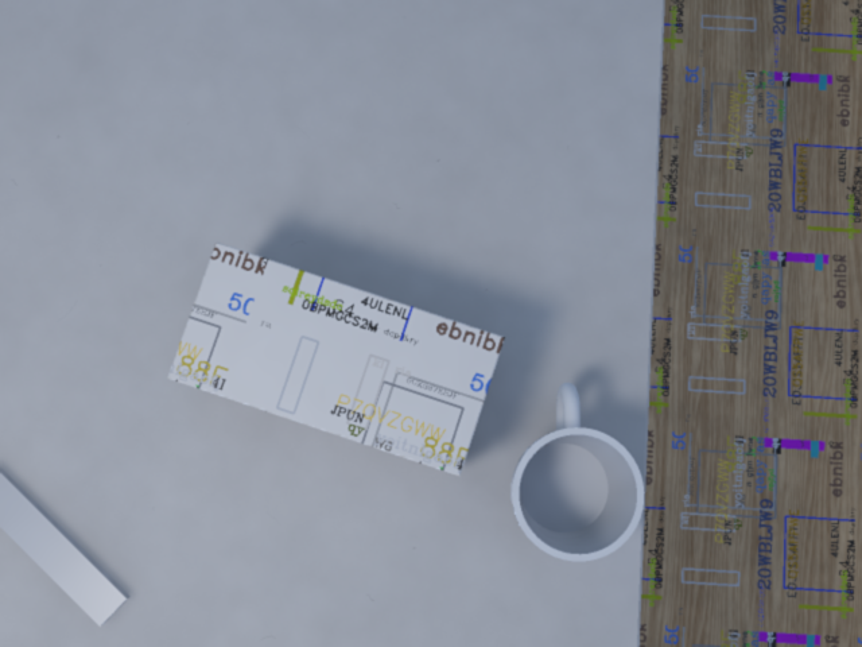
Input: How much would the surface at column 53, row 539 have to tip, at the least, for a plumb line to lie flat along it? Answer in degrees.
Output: 89
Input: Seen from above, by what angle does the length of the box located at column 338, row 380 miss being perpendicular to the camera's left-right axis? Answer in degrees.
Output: 74
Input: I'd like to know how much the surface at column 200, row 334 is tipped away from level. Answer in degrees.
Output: 0
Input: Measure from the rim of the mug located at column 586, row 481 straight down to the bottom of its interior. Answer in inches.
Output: 2.3
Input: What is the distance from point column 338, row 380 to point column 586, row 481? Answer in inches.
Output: 7.2
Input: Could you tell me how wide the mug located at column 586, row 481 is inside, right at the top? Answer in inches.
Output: 2.7
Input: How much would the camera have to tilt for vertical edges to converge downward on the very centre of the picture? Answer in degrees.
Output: 6
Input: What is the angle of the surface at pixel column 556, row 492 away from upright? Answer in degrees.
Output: 90
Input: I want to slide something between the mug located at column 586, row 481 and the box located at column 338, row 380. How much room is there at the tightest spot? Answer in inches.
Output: 1.2
